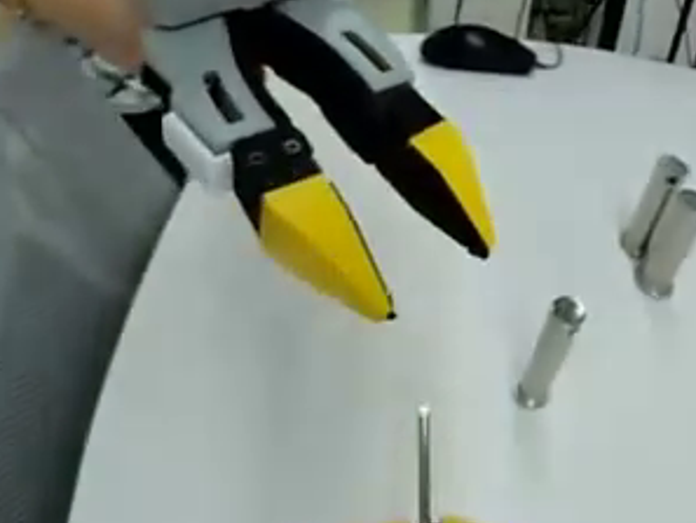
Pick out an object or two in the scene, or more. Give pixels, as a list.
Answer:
- thin cotter pin [422,463]

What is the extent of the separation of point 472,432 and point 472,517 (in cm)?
3.8

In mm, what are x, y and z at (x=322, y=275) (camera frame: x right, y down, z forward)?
(-7, 4, 142)

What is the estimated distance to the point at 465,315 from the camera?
0.242 meters

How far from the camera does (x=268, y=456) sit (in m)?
0.198

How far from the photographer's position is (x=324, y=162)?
0.338 meters

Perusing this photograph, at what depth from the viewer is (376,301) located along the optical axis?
5.48 inches

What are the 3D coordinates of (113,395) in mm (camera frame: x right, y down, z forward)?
(-118, 63, 222)

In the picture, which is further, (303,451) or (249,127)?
(303,451)

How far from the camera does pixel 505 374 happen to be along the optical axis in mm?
217

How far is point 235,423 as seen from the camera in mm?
209

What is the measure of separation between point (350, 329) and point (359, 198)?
10.0 centimetres

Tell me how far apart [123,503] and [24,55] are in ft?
0.820

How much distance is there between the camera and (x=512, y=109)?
15.08 inches

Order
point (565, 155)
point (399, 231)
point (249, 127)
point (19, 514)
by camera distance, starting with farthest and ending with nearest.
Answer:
point (565, 155)
point (399, 231)
point (19, 514)
point (249, 127)

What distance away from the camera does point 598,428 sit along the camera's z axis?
192 millimetres

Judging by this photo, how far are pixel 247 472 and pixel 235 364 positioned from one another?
5.5cm

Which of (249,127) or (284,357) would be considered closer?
(249,127)
